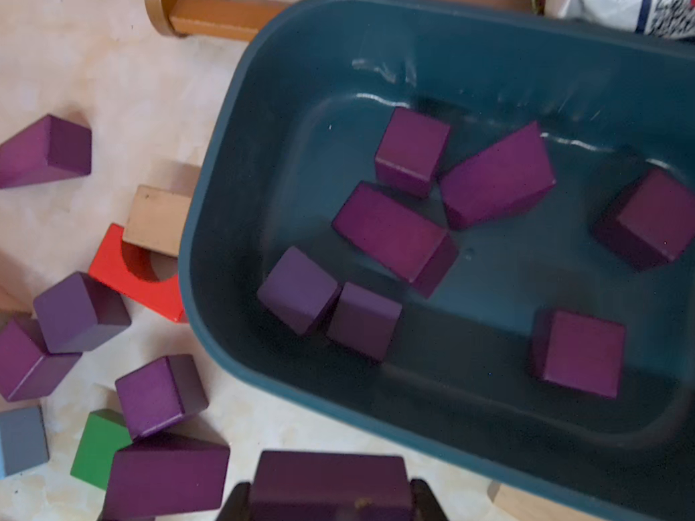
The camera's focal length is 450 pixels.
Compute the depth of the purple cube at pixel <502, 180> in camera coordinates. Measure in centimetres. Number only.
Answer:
21.0
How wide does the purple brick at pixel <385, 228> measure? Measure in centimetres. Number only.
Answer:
2.8
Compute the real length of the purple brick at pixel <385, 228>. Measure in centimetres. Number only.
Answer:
6.1
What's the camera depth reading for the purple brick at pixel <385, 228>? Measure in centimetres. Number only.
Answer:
22.5
